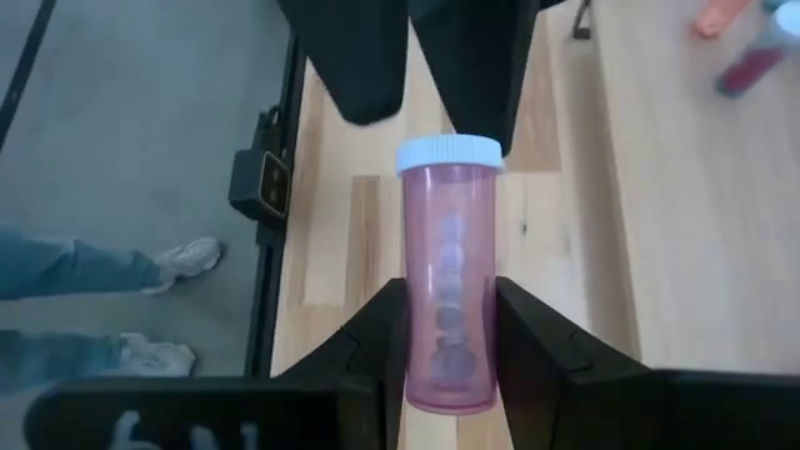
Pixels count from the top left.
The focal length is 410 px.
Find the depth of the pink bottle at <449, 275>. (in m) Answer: roughly 0.091 metres
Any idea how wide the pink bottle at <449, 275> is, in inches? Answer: roughly 0.8 inches
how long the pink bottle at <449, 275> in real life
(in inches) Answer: roughly 2.4 inches
